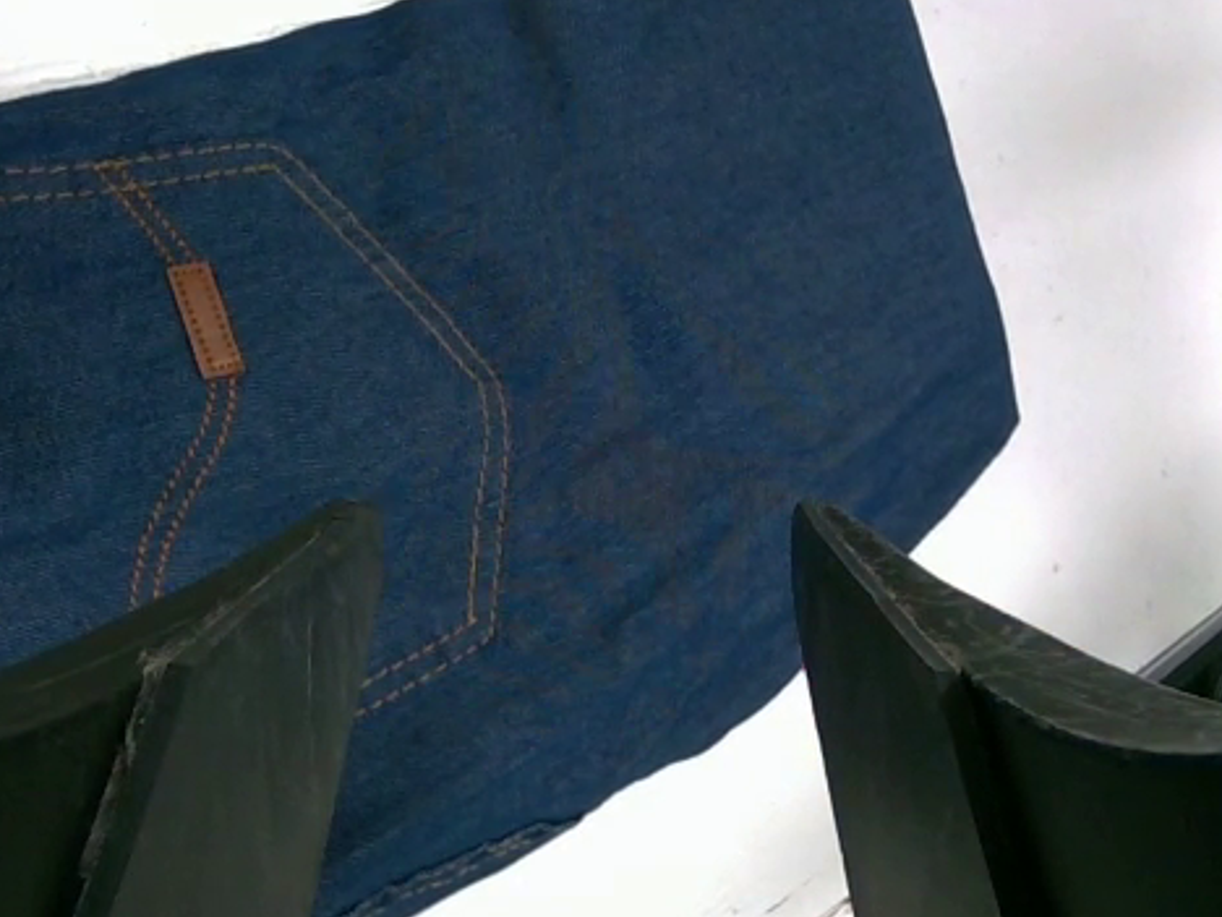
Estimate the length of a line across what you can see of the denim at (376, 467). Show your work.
Real span ≈ 22.7 cm
Endpoints: (266, 42), (481, 874)
Span in the image = √((481 − 266)² + (874 − 42)²) = 859 px
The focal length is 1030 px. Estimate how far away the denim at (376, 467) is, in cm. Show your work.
Distance = focal length × real span ÷ span in the image = 1030 × 22.7 ÷ 859 = 27.2 cm
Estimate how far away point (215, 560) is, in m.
0.24
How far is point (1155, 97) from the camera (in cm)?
47.7
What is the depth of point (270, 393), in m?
0.25
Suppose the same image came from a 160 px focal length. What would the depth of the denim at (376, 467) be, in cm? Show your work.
Distance = focal length × real span ÷ span in the image = 160 × 22.7 ÷ 859 = 4.2 cm
